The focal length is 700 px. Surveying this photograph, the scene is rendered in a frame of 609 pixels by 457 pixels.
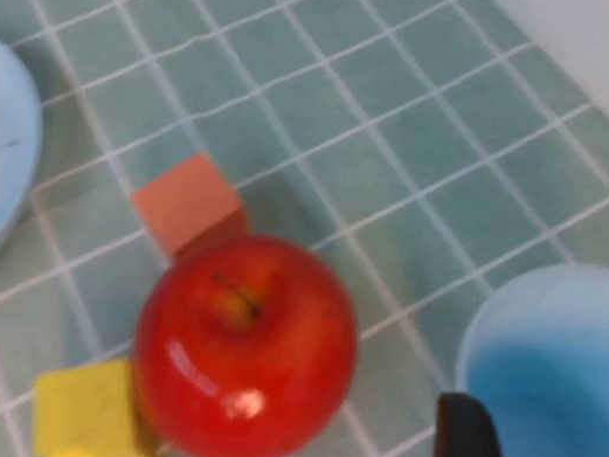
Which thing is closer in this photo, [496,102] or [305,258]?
[305,258]

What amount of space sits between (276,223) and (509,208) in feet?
0.386

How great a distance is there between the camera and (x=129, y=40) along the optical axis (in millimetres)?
422

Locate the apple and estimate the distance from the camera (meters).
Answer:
[247, 348], 0.246 meters

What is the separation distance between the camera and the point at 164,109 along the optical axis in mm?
396

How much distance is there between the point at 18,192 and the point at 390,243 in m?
0.181

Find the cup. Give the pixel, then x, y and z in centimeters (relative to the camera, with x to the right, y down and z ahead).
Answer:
(586,389), at (11.4, 6.6, 28.6)

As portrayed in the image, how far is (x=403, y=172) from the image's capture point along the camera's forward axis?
1.215 feet

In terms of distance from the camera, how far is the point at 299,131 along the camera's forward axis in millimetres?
386

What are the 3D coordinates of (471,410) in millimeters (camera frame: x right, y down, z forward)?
(25, 27, 103)

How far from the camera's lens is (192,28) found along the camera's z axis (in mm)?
426

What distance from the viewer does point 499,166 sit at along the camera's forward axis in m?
0.370

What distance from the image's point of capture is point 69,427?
0.266m

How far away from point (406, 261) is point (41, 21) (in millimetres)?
265

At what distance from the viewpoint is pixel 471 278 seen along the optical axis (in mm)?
337

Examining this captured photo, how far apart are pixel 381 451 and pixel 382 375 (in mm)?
33

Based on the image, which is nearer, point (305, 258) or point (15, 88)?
point (305, 258)

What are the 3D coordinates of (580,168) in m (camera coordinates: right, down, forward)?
(0.143, -0.031, 0.368)
